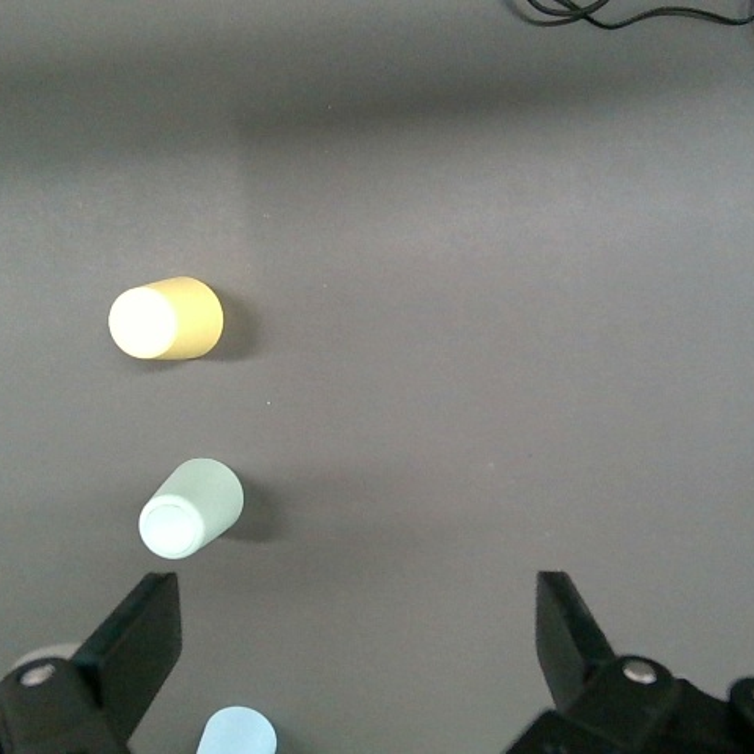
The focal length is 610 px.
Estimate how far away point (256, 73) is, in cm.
53.1
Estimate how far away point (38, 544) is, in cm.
60.4
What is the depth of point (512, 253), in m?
0.545
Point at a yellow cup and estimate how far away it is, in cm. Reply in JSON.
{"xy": [170, 318], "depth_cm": 48.0}
